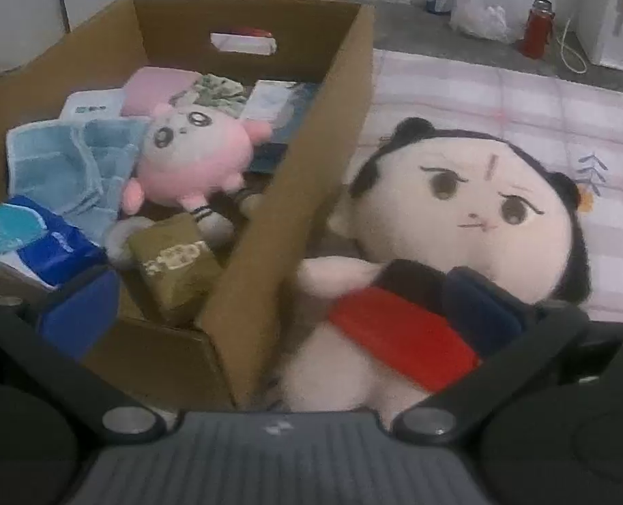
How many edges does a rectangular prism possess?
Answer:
Twelve edges
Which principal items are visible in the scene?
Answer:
Cardboard box, plush toys, blue cloth, gold packet, patterned fabric, red bottle, gripper
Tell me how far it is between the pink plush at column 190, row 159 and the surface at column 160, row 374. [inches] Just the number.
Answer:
8.1
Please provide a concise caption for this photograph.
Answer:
A large plush doll lies beside an open cardboard box of assorted items, viewed from above a gripper.
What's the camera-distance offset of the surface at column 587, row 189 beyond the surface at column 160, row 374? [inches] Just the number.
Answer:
7.8
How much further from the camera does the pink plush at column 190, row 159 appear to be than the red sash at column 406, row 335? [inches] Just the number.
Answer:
6.2
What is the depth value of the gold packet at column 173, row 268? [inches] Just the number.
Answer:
14.7
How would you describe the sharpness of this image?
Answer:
Somewhat soft and grainy
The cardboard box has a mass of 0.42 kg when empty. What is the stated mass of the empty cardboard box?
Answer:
The stated mass of the empty cardboard box is 0.42 kg.
